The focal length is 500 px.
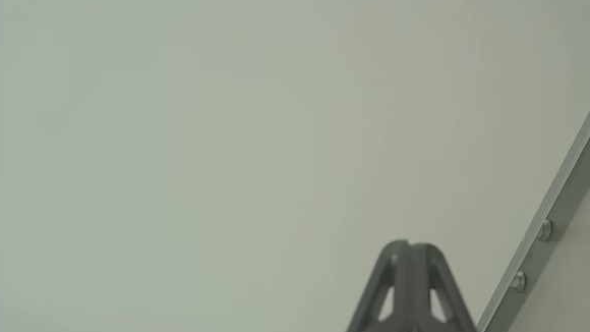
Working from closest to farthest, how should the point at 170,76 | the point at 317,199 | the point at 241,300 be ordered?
the point at 170,76 < the point at 317,199 < the point at 241,300

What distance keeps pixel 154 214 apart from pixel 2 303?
0.269 meters

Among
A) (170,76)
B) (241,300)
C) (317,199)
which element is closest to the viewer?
(170,76)

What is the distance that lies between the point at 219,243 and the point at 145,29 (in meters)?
0.299

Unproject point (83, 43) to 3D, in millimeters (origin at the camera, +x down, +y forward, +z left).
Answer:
(-133, 615, 227)

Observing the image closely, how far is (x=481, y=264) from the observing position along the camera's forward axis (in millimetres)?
749

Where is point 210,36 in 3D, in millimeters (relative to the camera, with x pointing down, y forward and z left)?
(-146, 613, 92)

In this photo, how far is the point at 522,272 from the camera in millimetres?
827

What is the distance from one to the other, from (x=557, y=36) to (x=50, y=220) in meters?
0.695

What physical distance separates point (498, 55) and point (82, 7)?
478 millimetres

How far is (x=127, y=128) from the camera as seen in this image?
0.661 meters

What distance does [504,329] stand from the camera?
84.6 centimetres

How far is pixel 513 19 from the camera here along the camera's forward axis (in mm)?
583

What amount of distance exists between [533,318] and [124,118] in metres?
0.684

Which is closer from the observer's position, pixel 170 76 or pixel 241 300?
pixel 170 76

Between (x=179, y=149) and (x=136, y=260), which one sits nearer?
(x=179, y=149)

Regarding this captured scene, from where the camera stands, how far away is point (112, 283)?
76.7cm

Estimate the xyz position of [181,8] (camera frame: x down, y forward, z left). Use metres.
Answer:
(-0.172, 0.601, 0.121)

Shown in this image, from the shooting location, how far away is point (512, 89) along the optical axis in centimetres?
62.1

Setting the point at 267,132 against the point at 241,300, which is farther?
the point at 241,300

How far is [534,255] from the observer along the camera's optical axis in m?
0.802

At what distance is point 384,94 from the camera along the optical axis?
0.634 meters

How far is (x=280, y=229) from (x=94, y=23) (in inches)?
13.20
